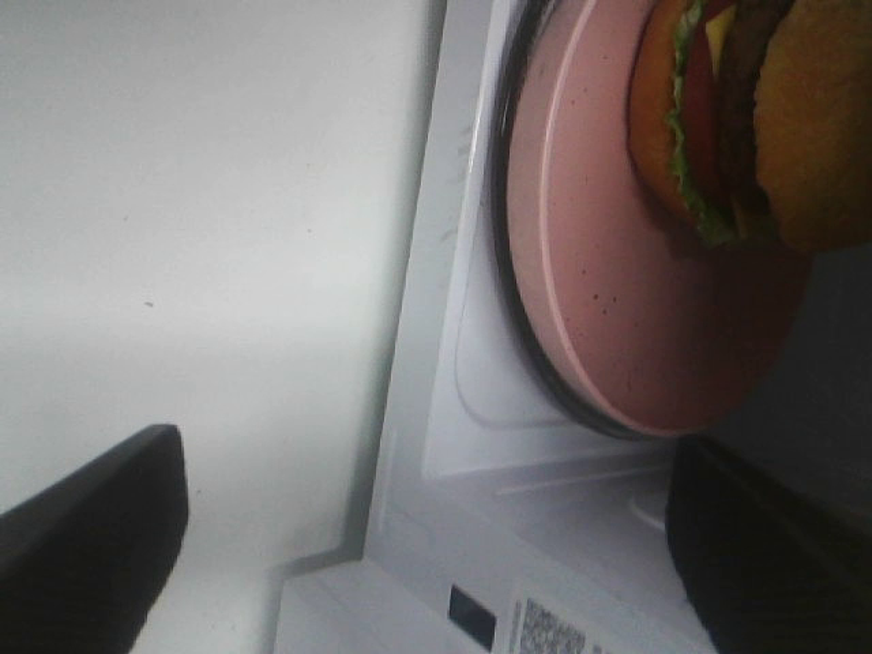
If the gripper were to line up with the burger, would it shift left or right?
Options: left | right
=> right
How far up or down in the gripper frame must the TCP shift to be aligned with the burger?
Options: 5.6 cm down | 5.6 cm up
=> 5.6 cm up
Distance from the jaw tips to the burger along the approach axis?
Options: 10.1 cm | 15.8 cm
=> 15.8 cm
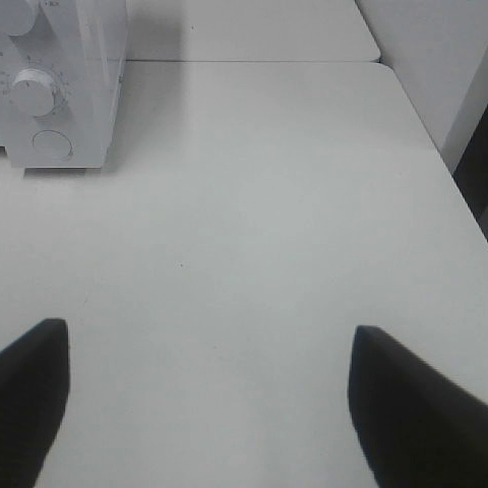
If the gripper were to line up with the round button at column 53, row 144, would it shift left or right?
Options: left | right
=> left
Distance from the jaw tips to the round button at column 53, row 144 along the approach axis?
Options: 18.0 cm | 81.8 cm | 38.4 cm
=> 38.4 cm
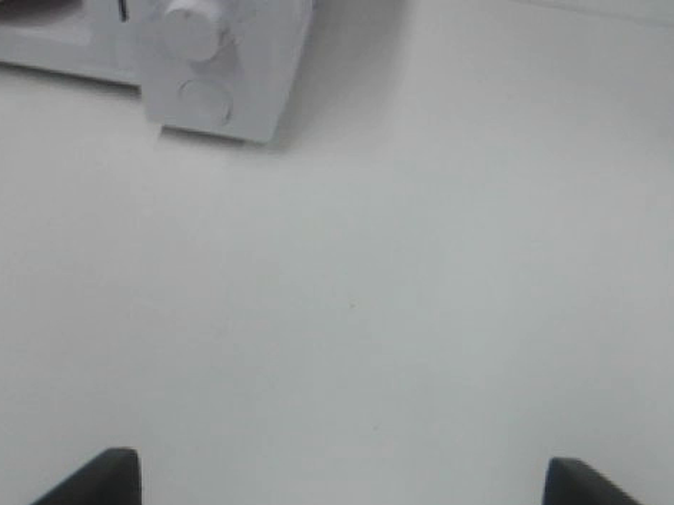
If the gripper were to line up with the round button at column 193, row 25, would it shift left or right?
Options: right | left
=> left
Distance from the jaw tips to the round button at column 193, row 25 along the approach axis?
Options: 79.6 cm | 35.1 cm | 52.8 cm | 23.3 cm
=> 35.1 cm
